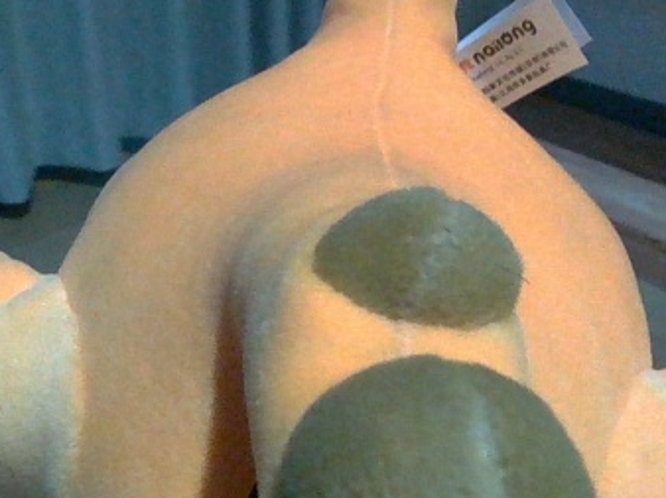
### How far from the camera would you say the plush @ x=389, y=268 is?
7.2 cm.

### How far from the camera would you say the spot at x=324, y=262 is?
7.6 cm.

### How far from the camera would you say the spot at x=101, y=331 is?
13.3 cm.

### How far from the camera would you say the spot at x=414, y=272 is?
7.1 cm.

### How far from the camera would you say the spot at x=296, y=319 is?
7.4 cm.

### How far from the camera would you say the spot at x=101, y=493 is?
12.1 cm.

